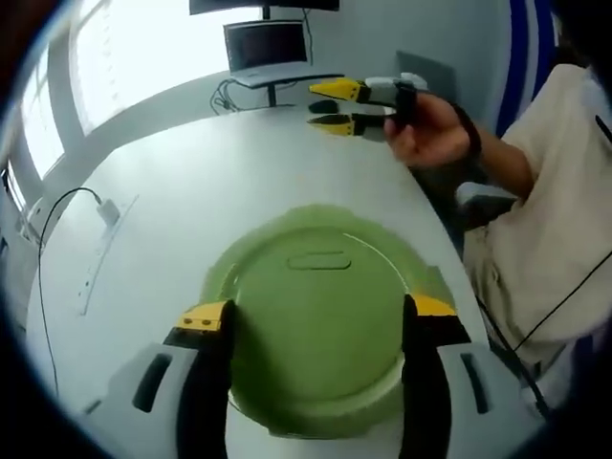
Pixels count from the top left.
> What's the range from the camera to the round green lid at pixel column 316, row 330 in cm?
11
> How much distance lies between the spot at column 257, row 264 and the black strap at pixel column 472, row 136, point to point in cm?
28
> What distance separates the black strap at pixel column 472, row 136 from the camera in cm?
18
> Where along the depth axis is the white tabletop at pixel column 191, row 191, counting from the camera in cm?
31
